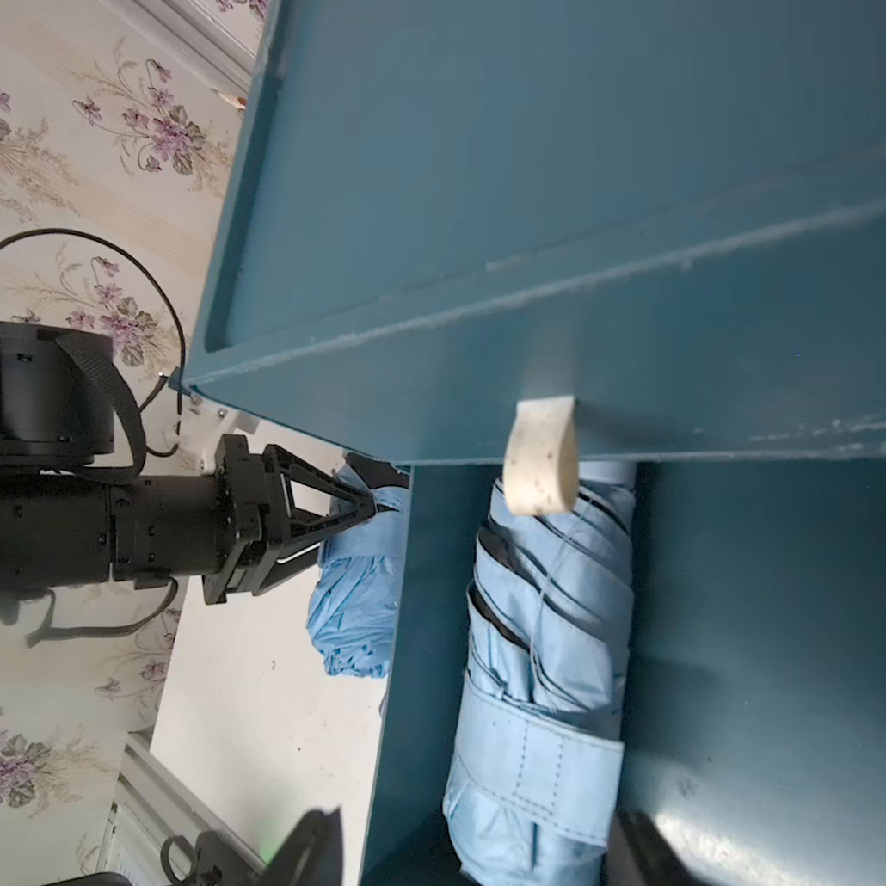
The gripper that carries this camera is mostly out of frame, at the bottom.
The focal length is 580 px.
Operator: Would you say the stowed umbrella is less than 20 centimetres from the gripper's fingertips? Answer yes or no.
Robot: yes
